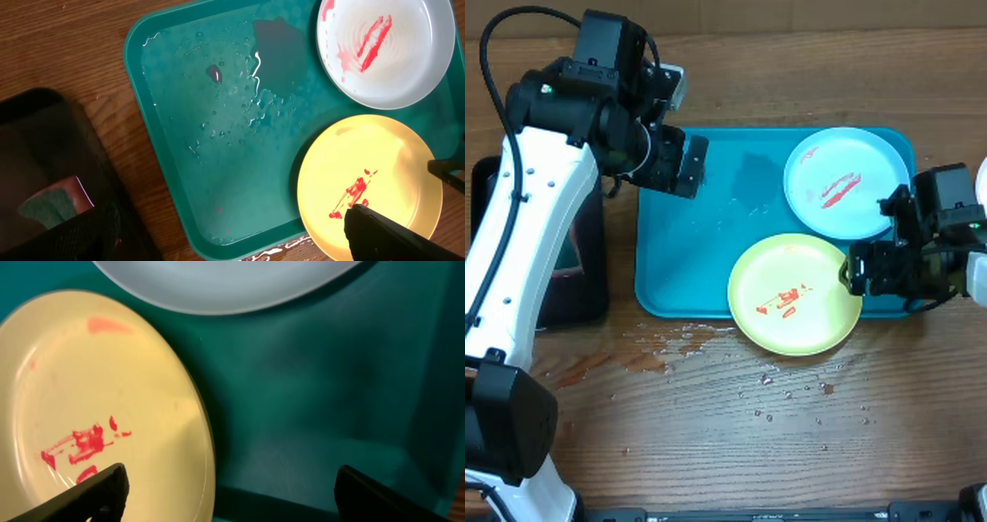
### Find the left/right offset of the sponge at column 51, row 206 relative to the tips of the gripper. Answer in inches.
left by 7.3 inches

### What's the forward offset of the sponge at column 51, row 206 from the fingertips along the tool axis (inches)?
about 4.2 inches

